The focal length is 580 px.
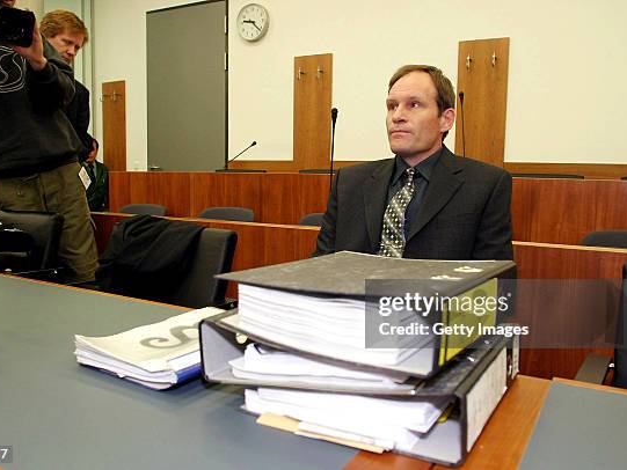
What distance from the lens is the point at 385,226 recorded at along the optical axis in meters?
1.86

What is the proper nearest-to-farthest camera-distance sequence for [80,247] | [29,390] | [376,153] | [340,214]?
[29,390] → [340,214] → [80,247] → [376,153]

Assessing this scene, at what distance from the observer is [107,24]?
8058 mm

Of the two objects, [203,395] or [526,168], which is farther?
[526,168]

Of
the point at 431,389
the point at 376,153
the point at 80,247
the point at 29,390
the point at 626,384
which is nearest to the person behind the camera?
the point at 431,389

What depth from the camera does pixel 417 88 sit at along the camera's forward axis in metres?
1.95

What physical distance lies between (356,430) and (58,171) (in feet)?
7.67

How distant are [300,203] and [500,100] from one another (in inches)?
102

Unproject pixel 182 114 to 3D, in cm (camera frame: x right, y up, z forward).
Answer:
(-168, 155, 739)

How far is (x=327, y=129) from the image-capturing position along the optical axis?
20.5 feet

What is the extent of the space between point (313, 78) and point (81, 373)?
19.1ft

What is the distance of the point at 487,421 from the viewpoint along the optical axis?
720mm

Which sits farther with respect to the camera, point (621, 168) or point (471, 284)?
point (621, 168)

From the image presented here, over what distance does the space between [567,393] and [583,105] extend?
483 centimetres

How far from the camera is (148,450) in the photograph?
628 millimetres

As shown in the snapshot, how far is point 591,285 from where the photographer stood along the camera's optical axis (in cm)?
210

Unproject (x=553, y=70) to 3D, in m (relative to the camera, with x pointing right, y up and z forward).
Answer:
(2.10, 1.45, 5.12)

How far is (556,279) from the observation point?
2192mm

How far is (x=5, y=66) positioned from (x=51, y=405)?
210 cm

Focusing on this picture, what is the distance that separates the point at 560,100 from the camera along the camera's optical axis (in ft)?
16.8

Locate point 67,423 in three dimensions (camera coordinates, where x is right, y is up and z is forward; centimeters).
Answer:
(-29, -23, 69)

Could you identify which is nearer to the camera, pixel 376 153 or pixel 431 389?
pixel 431 389

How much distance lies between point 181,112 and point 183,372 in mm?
6988
